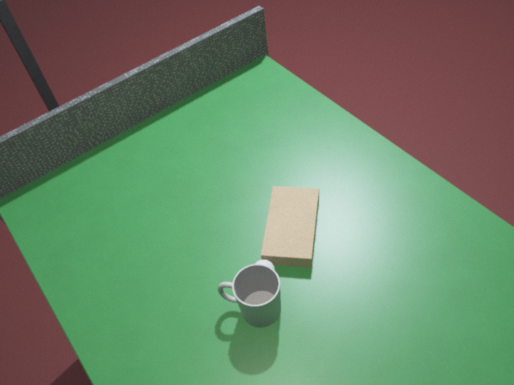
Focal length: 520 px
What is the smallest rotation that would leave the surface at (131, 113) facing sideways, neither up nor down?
0°

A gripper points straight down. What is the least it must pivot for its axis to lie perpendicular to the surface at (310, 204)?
0°

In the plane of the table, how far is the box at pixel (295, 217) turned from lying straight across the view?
81°

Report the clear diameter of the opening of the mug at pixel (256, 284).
0.078 m

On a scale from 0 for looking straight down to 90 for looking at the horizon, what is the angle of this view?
40°

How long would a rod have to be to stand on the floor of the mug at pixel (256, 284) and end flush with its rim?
0.084 m

